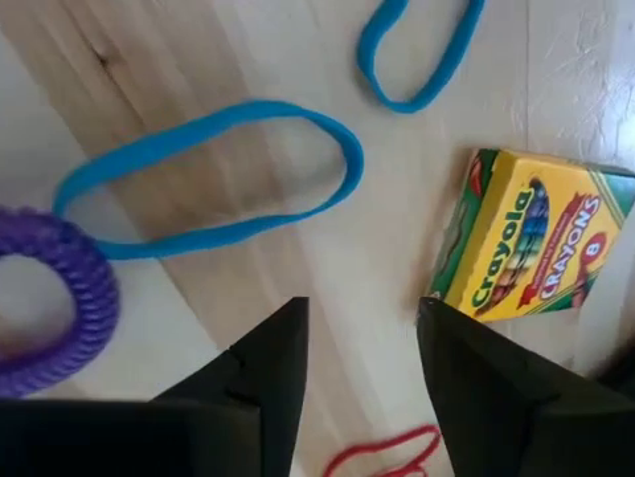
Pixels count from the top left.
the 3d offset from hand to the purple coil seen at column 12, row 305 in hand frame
left: 8.2 centimetres, up: 0.7 centimetres and back: 1.0 centimetres

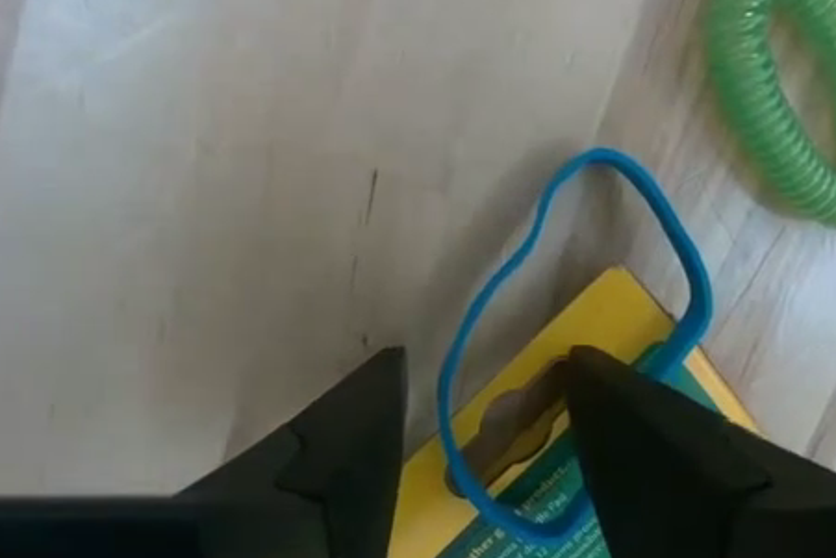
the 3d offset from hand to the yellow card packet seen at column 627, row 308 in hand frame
right: 2.3 centimetres, up: 1.3 centimetres and back: 0.1 centimetres

